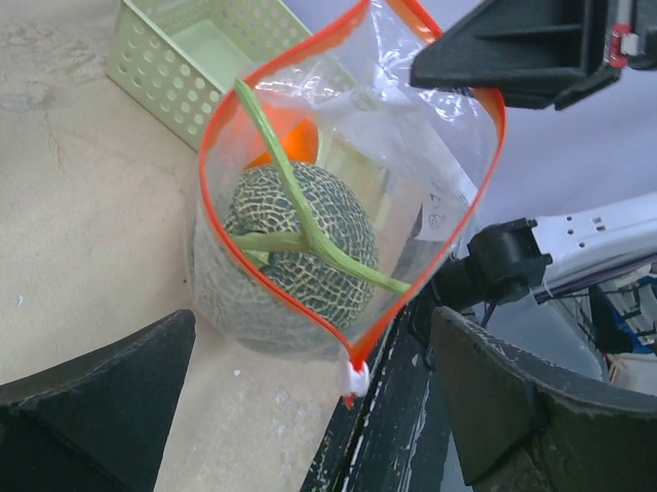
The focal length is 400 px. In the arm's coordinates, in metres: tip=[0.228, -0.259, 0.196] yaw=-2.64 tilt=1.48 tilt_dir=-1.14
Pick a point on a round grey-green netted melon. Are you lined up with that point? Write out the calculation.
Round grey-green netted melon: pixel (261, 207)
Spot straight below the gripper: (145, 413)
Error right in the image ≈ -0.010 m (as if seen from straight overhead; perspective puts the point's pixel right of the landing spot)
Error up in the image ≈ 0.072 m
Image right, in the arm's axes = (cos(yaw), sin(yaw)) = (cos(-2.64), sin(-2.64)) = (-0.877, -0.481)
Image up, in the arm's axes = (-sin(yaw), cos(yaw)) = (0.481, -0.877)
Move = error right × image right + error up × image up = -0.010 × (-0.877, -0.481) + 0.072 × (0.481, -0.877) = (0.043, -0.058) m
New position = tip + move = (0.228, -0.259) + (0.043, -0.058) = (0.271, -0.317) m
Length of the move = √(0.043² + (-0.058)²) = 0.072 m
Lined up (within 0.02 m)? 0.072 ≥ 0.02, so no
